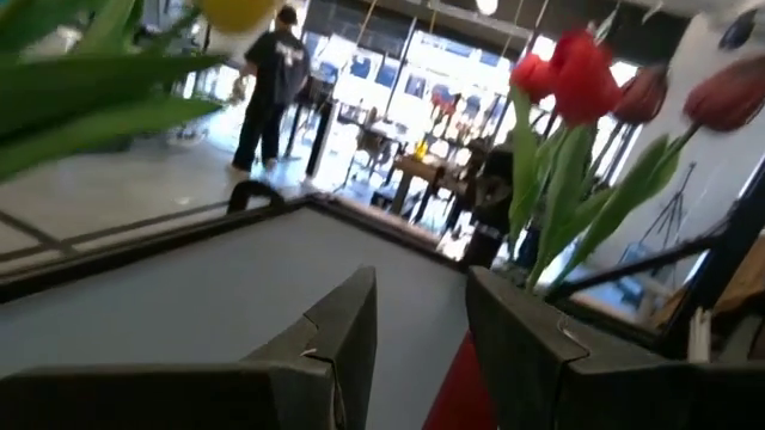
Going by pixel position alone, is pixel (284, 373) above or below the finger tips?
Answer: Below.
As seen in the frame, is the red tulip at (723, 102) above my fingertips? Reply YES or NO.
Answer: YES.
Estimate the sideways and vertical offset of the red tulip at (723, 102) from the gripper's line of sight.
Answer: 17 centimetres to the right and 4 centimetres up.
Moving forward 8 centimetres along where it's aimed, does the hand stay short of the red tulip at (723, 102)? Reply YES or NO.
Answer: YES.
